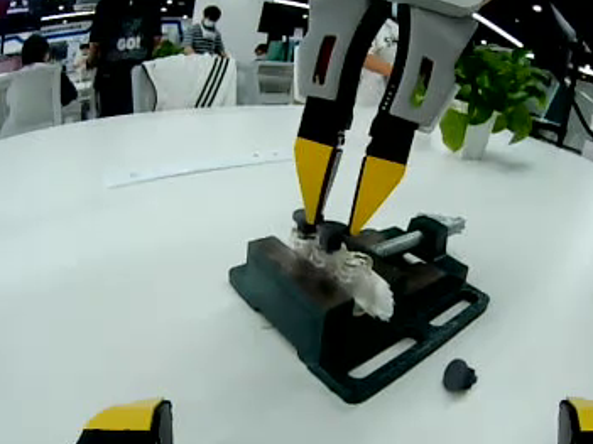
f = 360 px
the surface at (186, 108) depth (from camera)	1.043 m
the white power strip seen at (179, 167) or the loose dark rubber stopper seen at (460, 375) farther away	The white power strip
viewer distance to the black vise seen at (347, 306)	0.174 m
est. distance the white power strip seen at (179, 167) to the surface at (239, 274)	0.302 m
